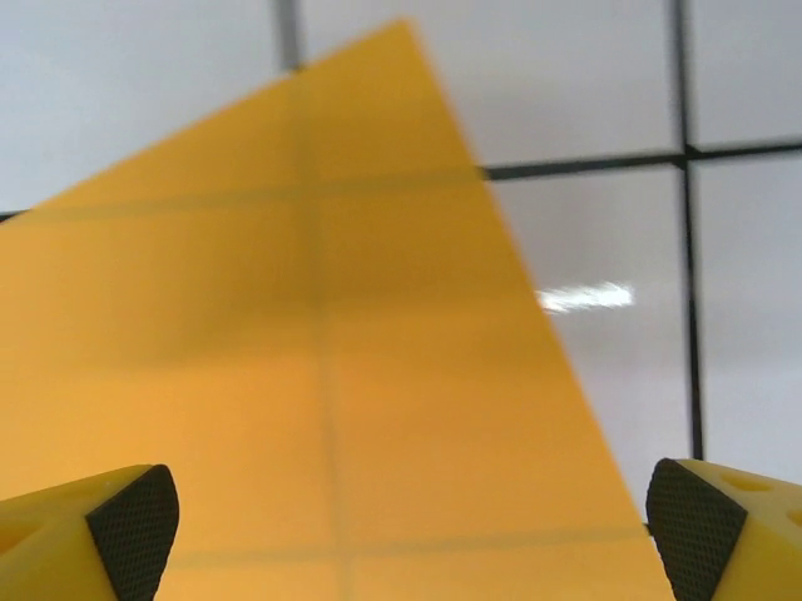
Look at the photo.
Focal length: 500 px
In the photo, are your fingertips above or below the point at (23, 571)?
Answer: above
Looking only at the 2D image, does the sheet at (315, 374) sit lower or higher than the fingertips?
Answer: higher
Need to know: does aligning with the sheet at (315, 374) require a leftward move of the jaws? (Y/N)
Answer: Y
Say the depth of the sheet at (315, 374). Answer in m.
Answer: 0.13m
